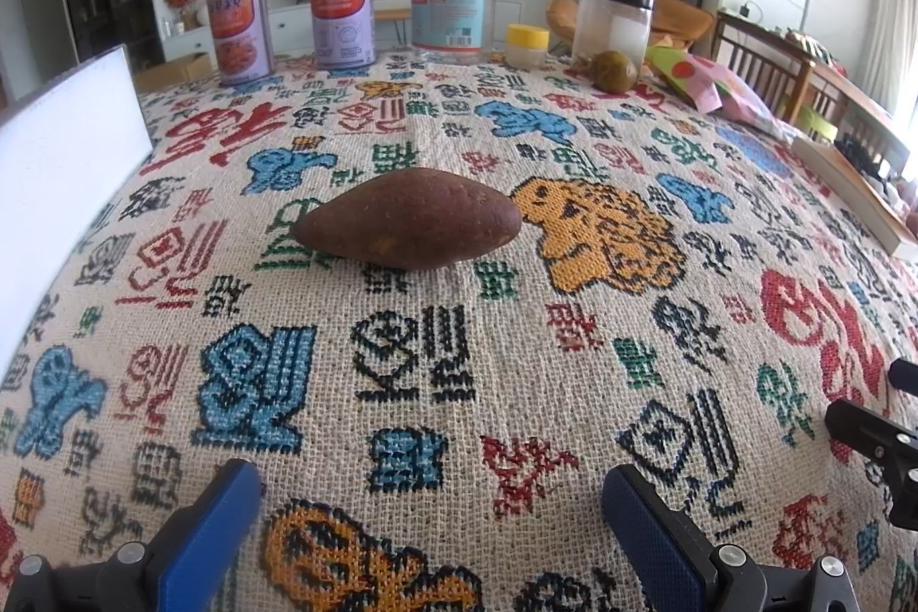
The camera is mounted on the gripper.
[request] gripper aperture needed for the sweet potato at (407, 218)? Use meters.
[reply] 0.038 meters
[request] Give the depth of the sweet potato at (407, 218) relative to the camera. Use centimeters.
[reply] 13.9 centimeters
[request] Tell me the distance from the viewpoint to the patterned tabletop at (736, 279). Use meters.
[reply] 0.167 meters
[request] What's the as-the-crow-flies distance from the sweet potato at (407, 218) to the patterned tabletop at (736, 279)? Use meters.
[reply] 0.167 meters
